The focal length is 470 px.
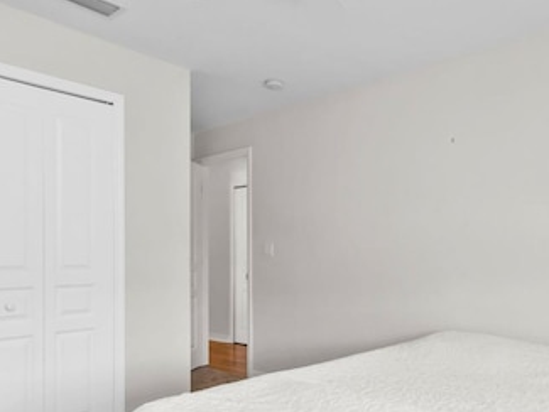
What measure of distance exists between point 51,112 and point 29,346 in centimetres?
124

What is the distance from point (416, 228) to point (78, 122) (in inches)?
81.8

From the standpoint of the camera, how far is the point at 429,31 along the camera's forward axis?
2.58 m

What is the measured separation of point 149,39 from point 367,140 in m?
1.49

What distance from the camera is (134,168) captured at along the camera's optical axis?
10.2ft

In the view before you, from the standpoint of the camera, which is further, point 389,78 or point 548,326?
point 389,78

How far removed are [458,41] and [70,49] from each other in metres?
2.16

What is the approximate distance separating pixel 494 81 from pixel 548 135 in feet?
1.58

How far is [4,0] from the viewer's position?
2.69 m

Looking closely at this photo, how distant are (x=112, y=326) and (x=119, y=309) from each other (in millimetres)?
102

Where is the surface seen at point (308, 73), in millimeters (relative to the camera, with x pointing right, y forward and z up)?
(257, 3319, 890)

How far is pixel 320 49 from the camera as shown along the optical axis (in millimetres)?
2939

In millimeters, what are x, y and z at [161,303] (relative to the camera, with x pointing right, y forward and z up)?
(-685, 3137, -625)

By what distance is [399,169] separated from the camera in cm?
316

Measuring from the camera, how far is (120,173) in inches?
119

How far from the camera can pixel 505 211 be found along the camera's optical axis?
101 inches

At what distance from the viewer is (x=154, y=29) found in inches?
112

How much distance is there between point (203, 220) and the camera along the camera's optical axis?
187 inches

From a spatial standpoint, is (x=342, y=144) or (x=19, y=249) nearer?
(x=19, y=249)

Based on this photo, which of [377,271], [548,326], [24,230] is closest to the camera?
[548,326]

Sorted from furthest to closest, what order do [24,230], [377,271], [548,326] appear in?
[377,271] → [24,230] → [548,326]

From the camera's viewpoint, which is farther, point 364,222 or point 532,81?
point 364,222

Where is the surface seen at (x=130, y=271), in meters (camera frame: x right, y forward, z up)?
(-0.83, 3.03, -0.40)
